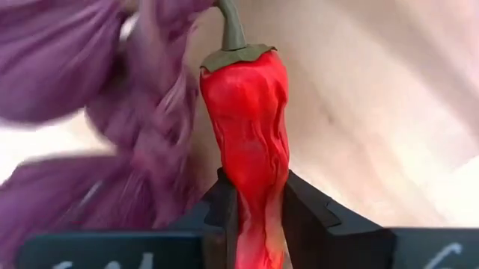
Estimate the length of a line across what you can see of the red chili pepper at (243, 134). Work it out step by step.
True size ≈ 2.6 cm
Edge pixels: (215, 135), (286, 133)
Size in pixels = √((286 − 215)² + (135 − 133)²) = 71 px
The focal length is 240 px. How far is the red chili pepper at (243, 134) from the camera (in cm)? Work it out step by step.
Distance from the camera = focal length × true size ÷ size in pixels = 240 × 2.6 ÷ 71 = 8.8 cm
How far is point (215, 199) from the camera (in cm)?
7.3
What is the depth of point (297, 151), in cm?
13.9
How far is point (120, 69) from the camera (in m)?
0.121
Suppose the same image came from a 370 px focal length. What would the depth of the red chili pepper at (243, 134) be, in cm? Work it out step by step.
Distance from the camera = focal length × true size ÷ size in pixels = 370 × 2.6 ÷ 71 = 13.5 cm
